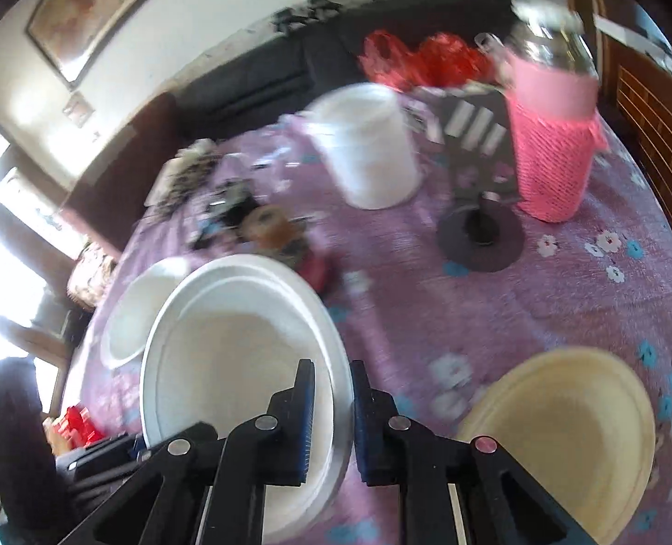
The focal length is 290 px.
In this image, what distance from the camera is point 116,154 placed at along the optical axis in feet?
3.38

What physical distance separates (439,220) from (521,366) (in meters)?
0.16

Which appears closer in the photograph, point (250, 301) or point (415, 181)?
point (250, 301)

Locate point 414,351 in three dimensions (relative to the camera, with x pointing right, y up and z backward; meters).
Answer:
(0.057, -0.056, -0.194)

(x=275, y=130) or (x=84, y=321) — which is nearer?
(x=275, y=130)

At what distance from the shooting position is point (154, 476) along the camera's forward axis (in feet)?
0.15

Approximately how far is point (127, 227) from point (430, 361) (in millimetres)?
1517

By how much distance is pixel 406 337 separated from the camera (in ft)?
0.66

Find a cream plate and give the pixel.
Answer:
(567, 432)

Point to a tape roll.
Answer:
[267, 225]

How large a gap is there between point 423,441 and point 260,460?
4.6cm

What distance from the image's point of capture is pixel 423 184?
276 millimetres

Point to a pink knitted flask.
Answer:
(553, 137)

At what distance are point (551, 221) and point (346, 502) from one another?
0.922ft

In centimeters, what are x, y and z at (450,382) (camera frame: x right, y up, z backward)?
(7.9, -7.4, -17.3)

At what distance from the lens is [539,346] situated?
0.16 m

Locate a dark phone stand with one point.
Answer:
(482, 202)

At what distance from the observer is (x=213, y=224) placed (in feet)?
1.26

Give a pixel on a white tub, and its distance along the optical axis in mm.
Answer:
[368,146], 217 mm

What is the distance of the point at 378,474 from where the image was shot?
6.1cm

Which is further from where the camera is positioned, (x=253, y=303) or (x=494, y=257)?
(x=494, y=257)

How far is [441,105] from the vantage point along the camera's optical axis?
0.15 m
